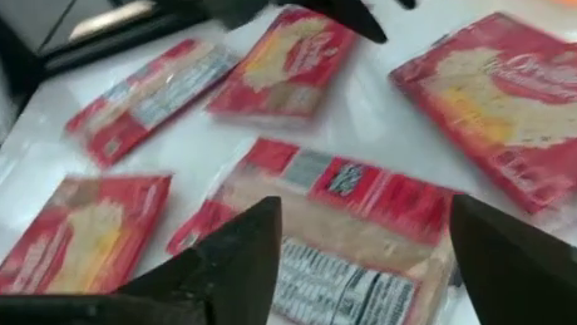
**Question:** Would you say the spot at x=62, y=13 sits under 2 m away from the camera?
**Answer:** no

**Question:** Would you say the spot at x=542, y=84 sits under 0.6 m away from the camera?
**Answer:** yes

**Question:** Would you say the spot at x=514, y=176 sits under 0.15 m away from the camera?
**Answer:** no

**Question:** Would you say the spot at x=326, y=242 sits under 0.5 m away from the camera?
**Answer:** yes

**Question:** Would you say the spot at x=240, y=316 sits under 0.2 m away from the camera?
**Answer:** yes

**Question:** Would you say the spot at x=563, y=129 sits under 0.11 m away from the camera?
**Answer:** no

